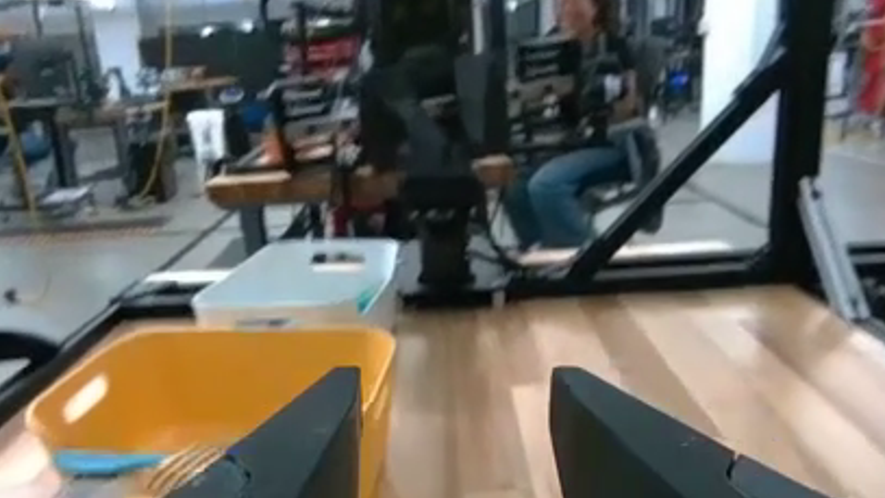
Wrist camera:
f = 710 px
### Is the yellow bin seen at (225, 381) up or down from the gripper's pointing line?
Shift down.

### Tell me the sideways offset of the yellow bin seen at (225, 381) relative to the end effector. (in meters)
For the yellow bin seen at (225, 381): 0.139m left.

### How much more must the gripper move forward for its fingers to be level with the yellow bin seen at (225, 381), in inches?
Around 14.2in to go.

